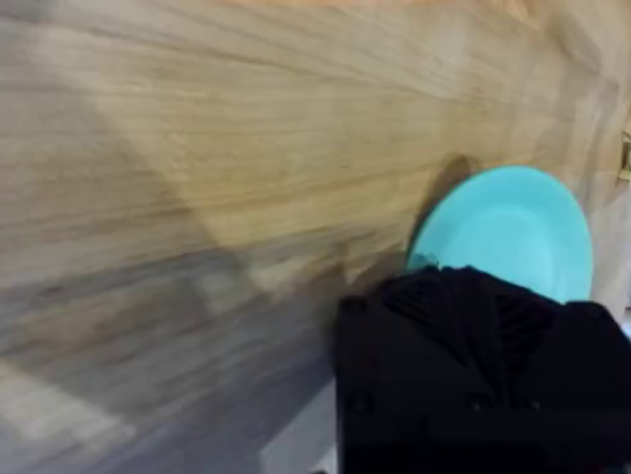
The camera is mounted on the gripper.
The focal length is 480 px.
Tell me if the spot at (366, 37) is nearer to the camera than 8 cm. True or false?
False
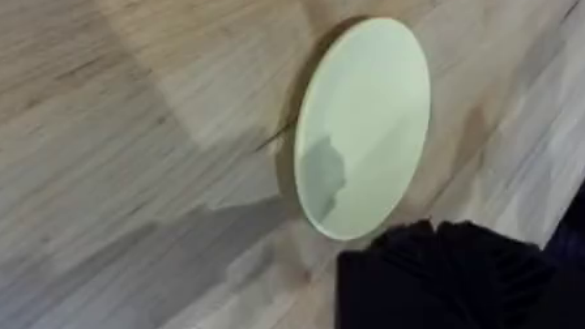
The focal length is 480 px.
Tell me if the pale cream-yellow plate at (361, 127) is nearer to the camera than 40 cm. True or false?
True
